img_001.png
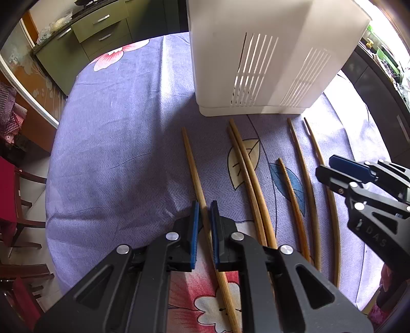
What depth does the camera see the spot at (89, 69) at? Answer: Looks like 0.205 m.
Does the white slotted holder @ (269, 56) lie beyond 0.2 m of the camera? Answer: no
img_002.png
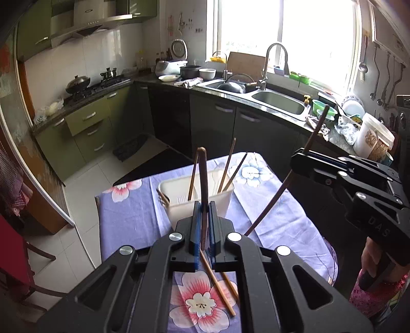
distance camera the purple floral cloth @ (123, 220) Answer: Maybe 0.405 m.
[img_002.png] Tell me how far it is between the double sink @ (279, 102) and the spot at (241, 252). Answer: Estimated: 1.255 m.
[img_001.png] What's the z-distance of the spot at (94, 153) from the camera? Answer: It's roughly 0.146 m from the lens.
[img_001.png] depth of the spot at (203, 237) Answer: About 0.122 m.
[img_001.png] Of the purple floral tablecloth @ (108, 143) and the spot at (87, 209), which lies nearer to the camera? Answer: That would be the spot at (87, 209).
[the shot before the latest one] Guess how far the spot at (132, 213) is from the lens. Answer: Around 0.127 m.
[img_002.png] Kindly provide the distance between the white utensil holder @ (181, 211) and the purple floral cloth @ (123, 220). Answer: Estimated: 0.236 m.
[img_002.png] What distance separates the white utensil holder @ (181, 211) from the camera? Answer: I'd estimate 0.293 m.
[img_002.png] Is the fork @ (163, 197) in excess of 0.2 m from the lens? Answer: yes
